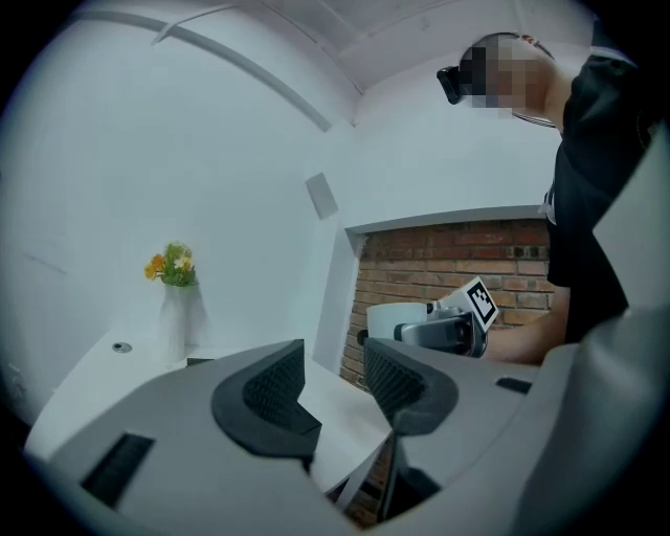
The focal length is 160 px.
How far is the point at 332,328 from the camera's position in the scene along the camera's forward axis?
29.50 inches

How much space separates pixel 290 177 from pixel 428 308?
814mm

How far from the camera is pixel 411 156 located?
624 mm

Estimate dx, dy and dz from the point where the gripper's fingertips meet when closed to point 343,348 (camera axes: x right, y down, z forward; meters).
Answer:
(0.038, 0.380, 0.680)

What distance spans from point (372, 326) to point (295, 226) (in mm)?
683

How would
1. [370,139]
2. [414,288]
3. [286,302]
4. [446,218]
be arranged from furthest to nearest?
[370,139] → [286,302] → [414,288] → [446,218]

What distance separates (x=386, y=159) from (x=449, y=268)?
0.631 m

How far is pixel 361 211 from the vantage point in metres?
0.752

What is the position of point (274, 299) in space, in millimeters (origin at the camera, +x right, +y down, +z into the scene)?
(-275, 149, 685)

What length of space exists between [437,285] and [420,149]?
0.643 m

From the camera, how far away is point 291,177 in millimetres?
729

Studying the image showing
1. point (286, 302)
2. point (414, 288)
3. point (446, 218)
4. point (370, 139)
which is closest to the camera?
point (446, 218)

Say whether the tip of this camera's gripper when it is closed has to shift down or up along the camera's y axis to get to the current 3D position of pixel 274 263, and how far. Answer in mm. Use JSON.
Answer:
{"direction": "up", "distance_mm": 71}

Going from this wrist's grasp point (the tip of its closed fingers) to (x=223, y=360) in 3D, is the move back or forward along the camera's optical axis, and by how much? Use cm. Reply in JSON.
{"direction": "back", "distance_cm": 5.1}

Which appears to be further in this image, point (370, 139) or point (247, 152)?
point (370, 139)

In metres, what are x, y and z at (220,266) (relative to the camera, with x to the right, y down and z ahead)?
(-0.435, -0.003, 0.523)

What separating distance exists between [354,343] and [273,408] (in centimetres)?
77.7

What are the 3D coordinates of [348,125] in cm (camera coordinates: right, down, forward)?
(9.7, -107.5, 95.3)

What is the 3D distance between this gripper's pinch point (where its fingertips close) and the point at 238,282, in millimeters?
608

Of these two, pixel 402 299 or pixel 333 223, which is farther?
pixel 333 223

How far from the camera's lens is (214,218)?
496mm

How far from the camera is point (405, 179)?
62.3 centimetres

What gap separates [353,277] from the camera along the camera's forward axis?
85.2cm

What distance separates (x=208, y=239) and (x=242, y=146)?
1.432ft

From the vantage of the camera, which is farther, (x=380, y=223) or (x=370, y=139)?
(x=370, y=139)

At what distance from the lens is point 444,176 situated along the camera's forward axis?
0.505 meters

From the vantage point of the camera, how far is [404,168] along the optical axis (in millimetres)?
638
